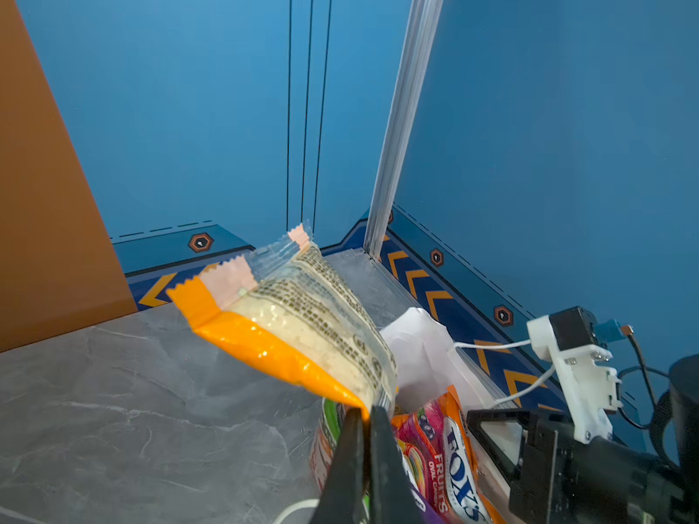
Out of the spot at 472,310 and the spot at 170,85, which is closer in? spot at 170,85
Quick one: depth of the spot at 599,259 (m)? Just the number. 0.434
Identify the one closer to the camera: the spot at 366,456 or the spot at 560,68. spot at 366,456
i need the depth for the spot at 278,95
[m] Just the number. 0.544
